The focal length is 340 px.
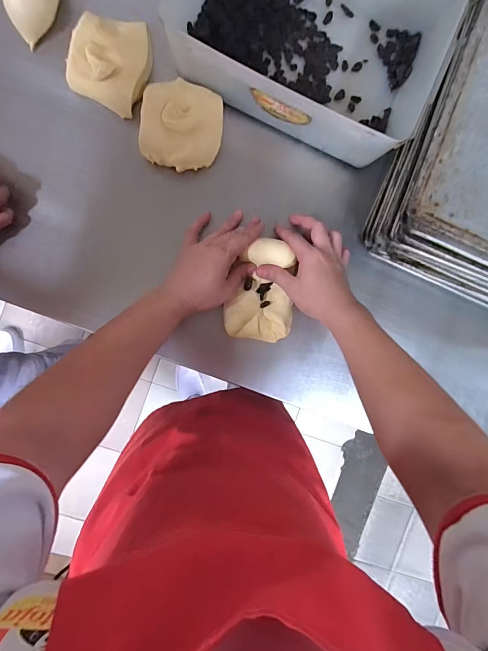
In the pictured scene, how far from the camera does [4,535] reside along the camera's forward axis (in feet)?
0.695

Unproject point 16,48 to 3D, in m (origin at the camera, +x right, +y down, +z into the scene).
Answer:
(-0.317, -0.385, 0.472)

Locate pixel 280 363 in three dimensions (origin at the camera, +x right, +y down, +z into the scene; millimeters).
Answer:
(57, 60, 536)

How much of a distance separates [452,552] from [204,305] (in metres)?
0.338

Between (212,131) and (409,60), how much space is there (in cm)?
32.8

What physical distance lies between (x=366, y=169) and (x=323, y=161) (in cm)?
6.8

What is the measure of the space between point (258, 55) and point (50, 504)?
1.996ft

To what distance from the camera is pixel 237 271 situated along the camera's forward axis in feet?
1.561

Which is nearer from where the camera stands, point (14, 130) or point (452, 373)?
point (14, 130)

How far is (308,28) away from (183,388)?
111.1 centimetres

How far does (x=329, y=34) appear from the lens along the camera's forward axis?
513 mm

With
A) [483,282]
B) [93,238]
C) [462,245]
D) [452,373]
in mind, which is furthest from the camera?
[452,373]

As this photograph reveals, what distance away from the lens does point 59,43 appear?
0.487 meters

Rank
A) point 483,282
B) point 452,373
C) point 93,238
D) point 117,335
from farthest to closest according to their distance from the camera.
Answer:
point 452,373, point 93,238, point 483,282, point 117,335

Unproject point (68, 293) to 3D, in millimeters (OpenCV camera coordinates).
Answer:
(-264, -48, 510)

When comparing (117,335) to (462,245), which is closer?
(117,335)

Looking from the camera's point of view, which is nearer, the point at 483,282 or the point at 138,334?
the point at 138,334

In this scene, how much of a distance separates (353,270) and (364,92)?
0.272 metres

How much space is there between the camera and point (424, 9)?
50.2 centimetres

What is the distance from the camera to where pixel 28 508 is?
23.3 centimetres

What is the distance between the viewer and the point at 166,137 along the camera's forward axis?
0.469 m

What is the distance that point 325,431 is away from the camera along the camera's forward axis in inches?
55.62

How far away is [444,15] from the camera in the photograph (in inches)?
17.71
